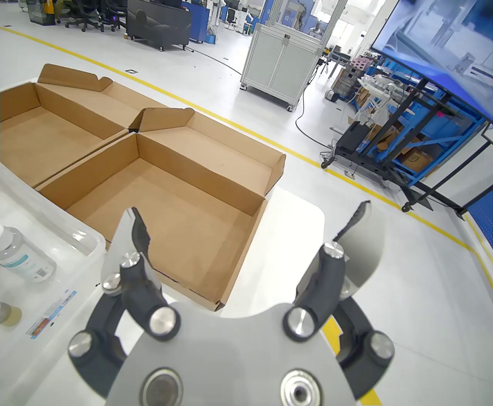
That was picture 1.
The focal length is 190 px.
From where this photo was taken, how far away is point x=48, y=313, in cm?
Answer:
about 18 cm
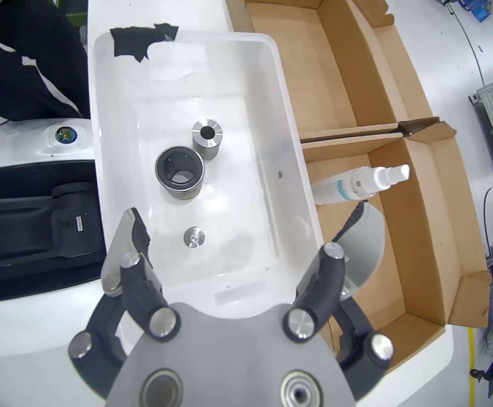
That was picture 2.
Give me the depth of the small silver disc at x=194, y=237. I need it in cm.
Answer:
about 26 cm
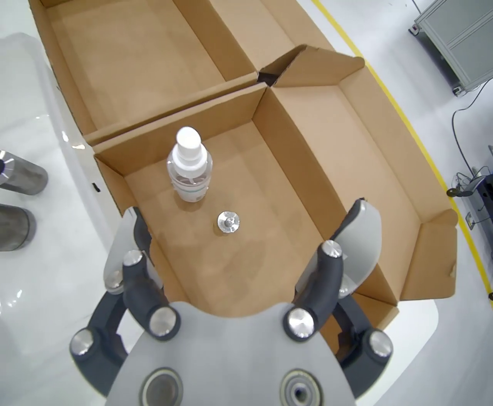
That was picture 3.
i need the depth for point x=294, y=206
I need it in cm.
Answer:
about 27 cm
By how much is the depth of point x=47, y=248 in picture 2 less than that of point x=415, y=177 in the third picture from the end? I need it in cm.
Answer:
147 cm
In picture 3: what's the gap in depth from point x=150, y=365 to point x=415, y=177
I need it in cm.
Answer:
about 27 cm
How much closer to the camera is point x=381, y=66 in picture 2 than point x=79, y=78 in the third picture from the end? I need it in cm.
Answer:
22 cm
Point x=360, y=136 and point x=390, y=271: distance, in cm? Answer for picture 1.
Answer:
about 119 cm
